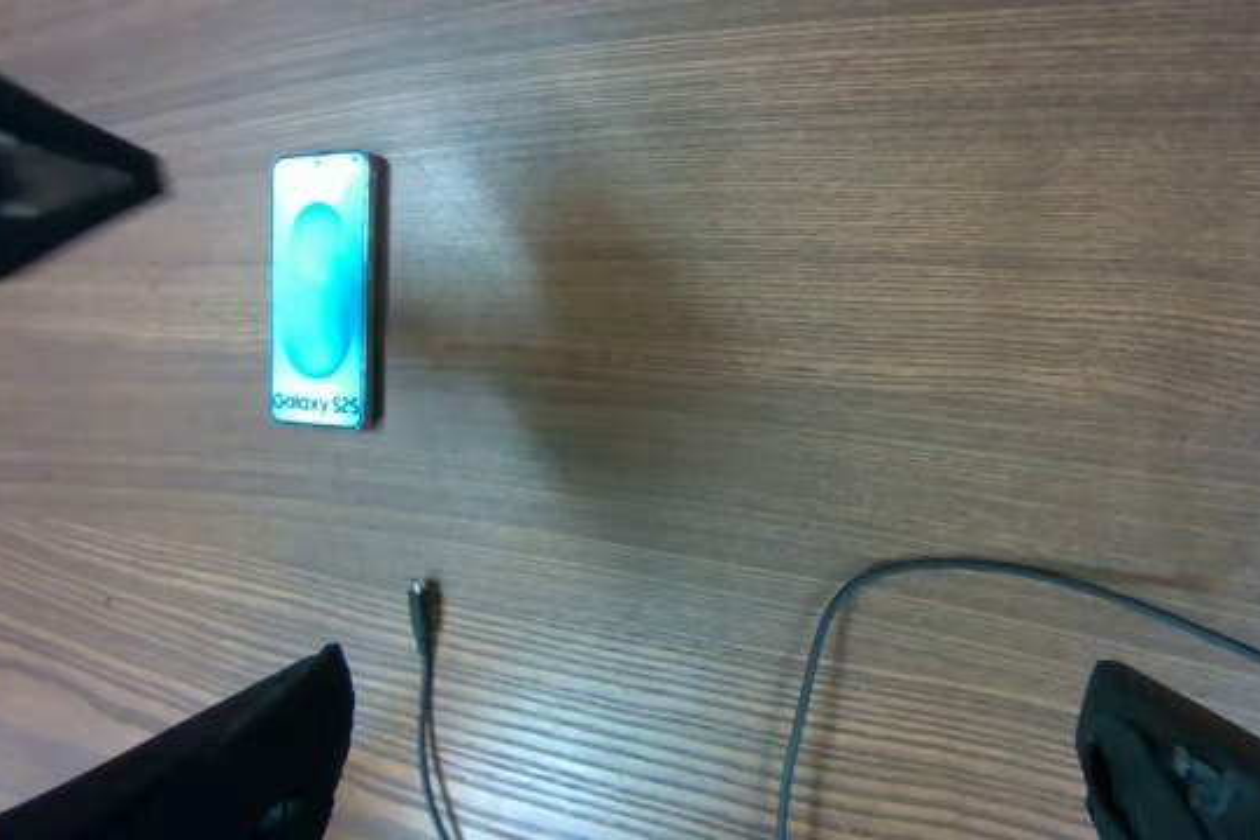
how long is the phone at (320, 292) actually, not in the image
It's 14.5 cm long.
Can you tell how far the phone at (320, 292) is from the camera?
Estimated at 40.3 cm.
